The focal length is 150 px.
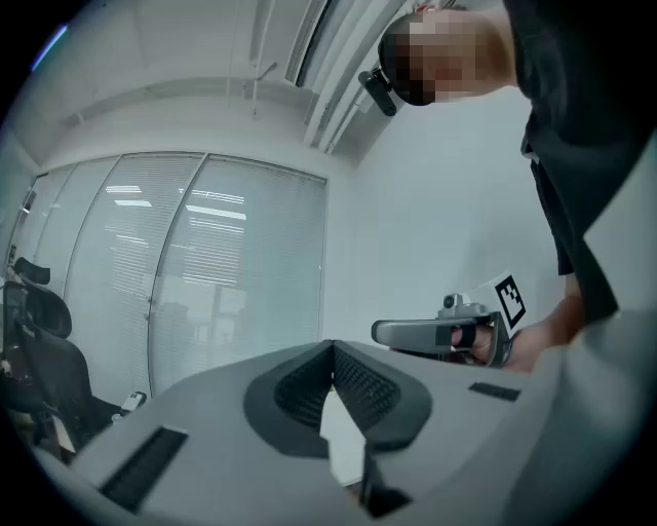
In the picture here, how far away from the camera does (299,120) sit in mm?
1410

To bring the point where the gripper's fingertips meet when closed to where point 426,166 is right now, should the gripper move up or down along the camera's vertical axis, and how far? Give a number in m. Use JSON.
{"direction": "up", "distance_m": 0.563}

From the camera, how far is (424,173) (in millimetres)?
678

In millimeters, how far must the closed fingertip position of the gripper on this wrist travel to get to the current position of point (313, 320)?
936

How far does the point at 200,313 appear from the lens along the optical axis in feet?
2.45

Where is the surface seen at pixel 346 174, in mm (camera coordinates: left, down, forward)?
(-173, -878, 1406)

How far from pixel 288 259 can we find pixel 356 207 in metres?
0.76

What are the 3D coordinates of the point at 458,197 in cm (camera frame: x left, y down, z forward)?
(-53.6, -26.9, 50.4)

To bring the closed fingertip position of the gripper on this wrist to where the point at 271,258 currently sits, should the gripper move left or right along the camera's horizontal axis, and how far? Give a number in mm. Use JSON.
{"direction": "left", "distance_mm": 389}

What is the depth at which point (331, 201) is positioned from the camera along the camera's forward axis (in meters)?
1.25

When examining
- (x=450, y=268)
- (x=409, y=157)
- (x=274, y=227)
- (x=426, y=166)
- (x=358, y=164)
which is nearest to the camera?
(x=450, y=268)

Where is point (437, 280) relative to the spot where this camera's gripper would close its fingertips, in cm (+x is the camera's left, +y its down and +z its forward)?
(-43.4, 2.2, 44.2)

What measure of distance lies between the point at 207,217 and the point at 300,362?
1216 millimetres

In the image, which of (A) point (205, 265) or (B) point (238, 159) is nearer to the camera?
(A) point (205, 265)

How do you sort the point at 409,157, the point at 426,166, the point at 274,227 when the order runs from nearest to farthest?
the point at 426,166 < the point at 409,157 < the point at 274,227

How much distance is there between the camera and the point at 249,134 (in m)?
1.14

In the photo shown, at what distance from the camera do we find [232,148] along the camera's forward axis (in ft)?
3.41

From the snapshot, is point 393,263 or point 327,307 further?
point 327,307

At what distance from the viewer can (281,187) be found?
1.15m

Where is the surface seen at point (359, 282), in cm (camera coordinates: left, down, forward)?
(-21.7, 13.8, 107.3)

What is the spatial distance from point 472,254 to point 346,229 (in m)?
0.90

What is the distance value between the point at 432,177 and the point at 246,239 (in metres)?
1.15

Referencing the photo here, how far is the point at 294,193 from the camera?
3.860 feet

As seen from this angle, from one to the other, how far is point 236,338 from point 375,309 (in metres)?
0.84

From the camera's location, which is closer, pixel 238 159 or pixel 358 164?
pixel 238 159

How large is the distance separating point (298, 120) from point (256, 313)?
203.6 centimetres

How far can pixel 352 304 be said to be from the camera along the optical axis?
3.500 ft
